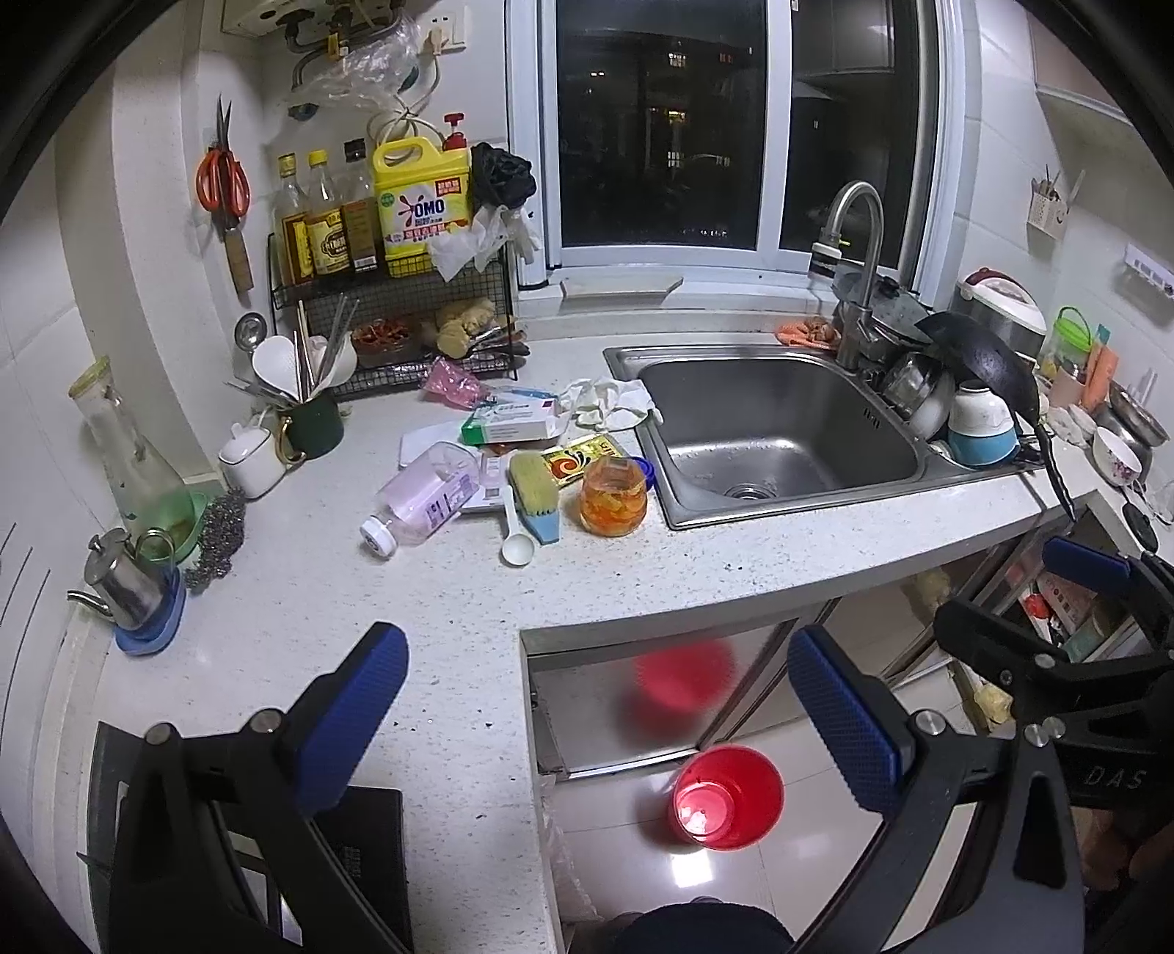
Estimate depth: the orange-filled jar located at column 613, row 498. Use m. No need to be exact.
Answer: It's about 0.38 meters away.
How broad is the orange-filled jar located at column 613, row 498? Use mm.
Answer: The orange-filled jar located at column 613, row 498: about 57 millimeters.
